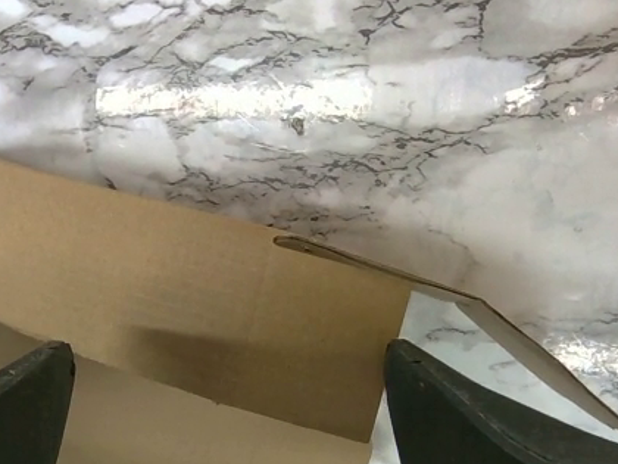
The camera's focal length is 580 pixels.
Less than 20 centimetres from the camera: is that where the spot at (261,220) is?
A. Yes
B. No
B. No

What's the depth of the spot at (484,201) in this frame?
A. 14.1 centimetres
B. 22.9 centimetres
B. 22.9 centimetres

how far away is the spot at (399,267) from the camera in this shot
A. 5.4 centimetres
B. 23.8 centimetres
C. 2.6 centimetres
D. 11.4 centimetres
B. 23.8 centimetres

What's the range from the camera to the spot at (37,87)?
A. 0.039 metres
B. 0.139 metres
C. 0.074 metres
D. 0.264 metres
D. 0.264 metres

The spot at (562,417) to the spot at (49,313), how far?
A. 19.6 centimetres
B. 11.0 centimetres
A. 19.6 centimetres

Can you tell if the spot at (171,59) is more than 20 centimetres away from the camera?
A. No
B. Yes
B. Yes

